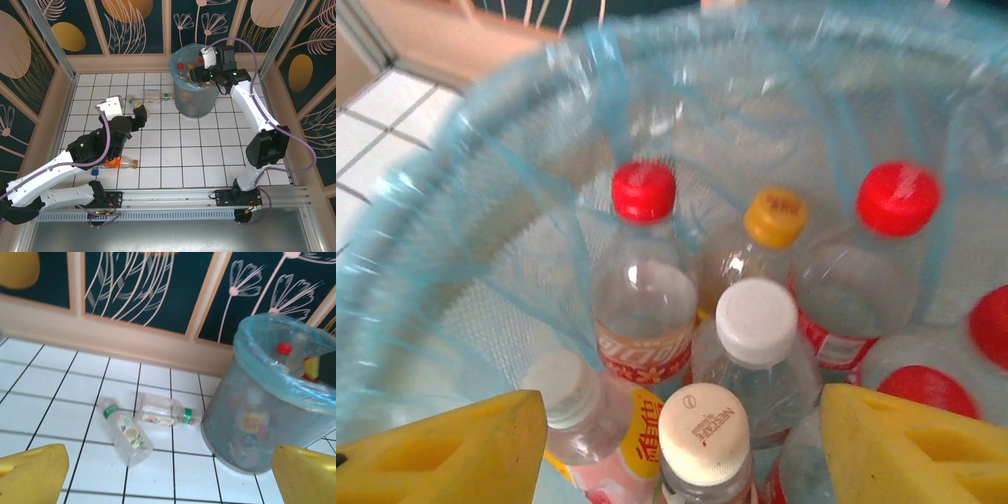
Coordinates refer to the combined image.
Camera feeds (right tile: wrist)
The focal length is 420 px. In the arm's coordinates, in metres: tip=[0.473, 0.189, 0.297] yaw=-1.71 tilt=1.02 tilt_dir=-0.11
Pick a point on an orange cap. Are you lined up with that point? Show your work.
Orange cap: at (775, 216)
Spot straight below the gripper: (689, 443)
Error right in the image ≈ 0.048 m
Error up in the image ≈ 0.114 m
Image right, in the arm's axes = (cos(yaw), sin(yaw)) = (cos(-1.71), sin(-1.71)) = (-0.139, -0.990)
Image up, in the arm's axes = (-sin(yaw), cos(yaw)) = (0.990, -0.139)
Move = error right * image right + error up * image up = 0.048 * (-0.139, -0.990) + 0.114 * (0.990, -0.139) = (0.106, -0.063) m
Target = tip + move = (0.473, 0.189) + (0.106, -0.063) = (0.579, 0.126) m
Length of the move = sqrt(0.106^2 + (-0.063)^2) = 0.123 m
Lined up (within 0.02 m)? 0.123 >= 0.02, so no
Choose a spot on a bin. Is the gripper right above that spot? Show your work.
Bin: at (535, 210)
Spot straight below the gripper: (689, 443)
Error right in the image ≈ -0.064 m
Error up in the image ≈ 0.093 m
Image right, in the arm's axes = (cos(yaw), sin(yaw)) = (cos(-1.71), sin(-1.71)) = (-0.139, -0.990)
Image up, in the arm's axes = (-sin(yaw), cos(yaw)) = (0.990, -0.139)
Move = error right * image right + error up * image up = -0.064 * (-0.139, -0.990) + 0.093 * (0.990, -0.139) = (0.101, 0.050) m
Target = tip + move = (0.473, 0.189) + (0.101, 0.050) = (0.574, 0.239) m
Length of the move = sqrt(0.101^2 + 0.050^2) = 0.113 m
Lined up (within 0.02 m)? 0.113 >= 0.02, so no
